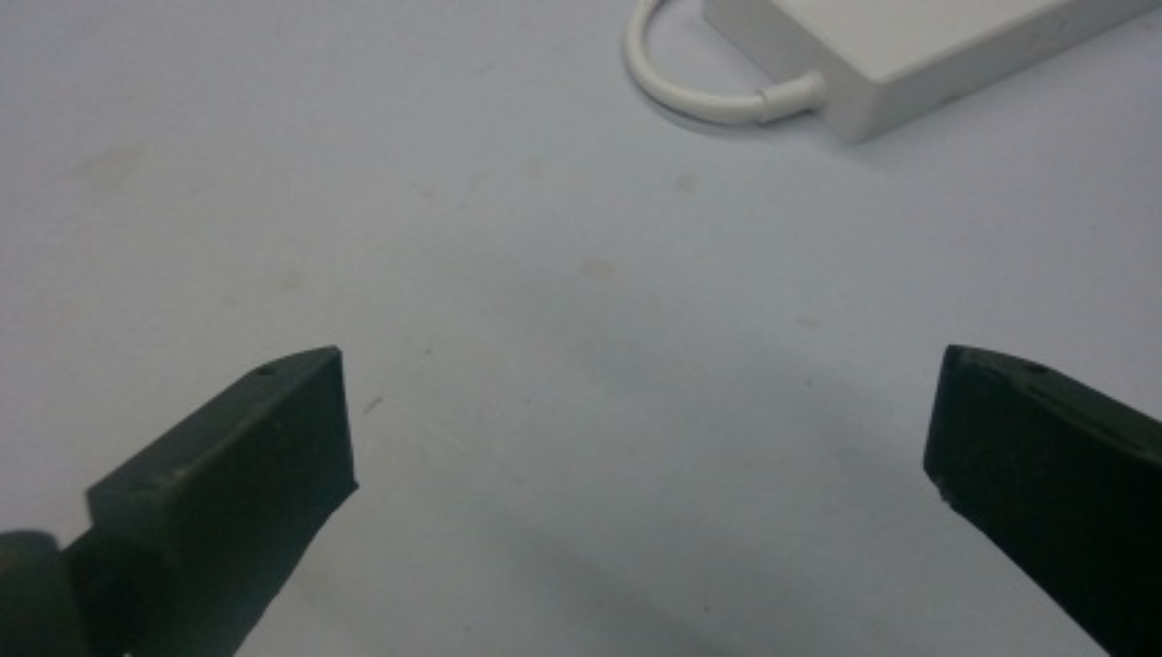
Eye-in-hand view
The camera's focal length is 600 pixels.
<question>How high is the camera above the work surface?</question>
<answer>~14cm</answer>
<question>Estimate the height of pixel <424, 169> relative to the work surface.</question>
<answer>~0cm</answer>
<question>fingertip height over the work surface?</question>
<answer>~4cm</answer>
